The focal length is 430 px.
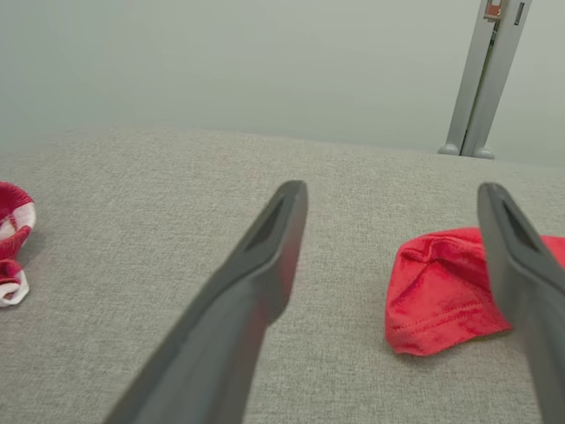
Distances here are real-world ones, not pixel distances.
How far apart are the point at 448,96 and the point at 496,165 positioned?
290mm

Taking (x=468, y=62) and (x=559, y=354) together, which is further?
(x=468, y=62)

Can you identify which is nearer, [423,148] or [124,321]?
[124,321]

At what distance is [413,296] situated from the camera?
0.23 metres

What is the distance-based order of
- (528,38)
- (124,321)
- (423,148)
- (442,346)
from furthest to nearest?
(423,148)
(528,38)
(124,321)
(442,346)

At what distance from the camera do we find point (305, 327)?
251 mm

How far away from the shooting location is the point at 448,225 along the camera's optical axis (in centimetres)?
32.1

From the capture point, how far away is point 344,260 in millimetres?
292

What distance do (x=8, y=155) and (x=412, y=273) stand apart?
379mm

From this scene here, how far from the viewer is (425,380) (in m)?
0.22

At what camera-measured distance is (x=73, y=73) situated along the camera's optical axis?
761 millimetres

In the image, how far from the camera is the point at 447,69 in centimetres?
64.8

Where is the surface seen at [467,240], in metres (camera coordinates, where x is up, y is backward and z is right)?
(-0.018, -0.239, 0.109)

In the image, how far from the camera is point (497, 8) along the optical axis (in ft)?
1.91

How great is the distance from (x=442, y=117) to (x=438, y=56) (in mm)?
111

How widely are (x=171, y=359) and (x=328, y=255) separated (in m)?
0.23

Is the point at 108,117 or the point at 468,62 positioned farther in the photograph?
the point at 108,117

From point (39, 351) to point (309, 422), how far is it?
14.3 centimetres

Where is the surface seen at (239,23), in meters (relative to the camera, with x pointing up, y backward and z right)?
(0.292, -0.665, -0.066)

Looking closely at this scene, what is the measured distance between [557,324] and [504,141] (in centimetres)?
74.7

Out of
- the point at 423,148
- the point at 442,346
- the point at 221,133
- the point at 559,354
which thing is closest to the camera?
the point at 559,354

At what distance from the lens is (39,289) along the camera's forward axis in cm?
28.3

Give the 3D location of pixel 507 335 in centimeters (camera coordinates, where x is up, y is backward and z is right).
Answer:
(-7.6, -24.0, 13.4)
